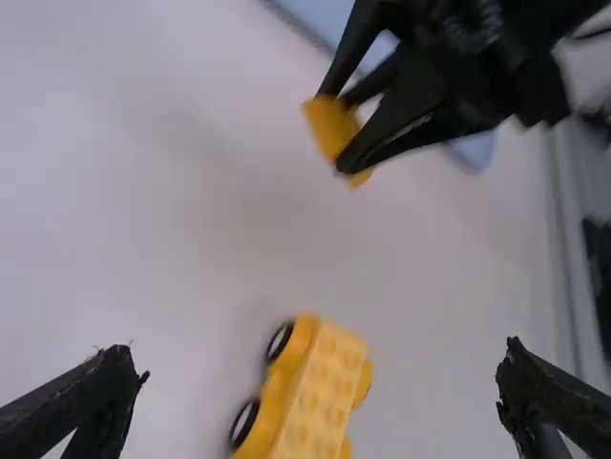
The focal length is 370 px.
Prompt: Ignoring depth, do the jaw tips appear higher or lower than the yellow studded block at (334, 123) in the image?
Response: The jaw tips are lower in the image.

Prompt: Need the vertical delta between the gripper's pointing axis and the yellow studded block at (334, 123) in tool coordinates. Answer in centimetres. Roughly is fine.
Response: The yellow studded block at (334, 123) is 4 cm up.

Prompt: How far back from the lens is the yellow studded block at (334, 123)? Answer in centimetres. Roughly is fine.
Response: It's about 19 cm away.

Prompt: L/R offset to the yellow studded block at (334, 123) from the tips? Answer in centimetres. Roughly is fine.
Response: I'd say 1 cm to the right.

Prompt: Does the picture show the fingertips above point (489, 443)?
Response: Yes.

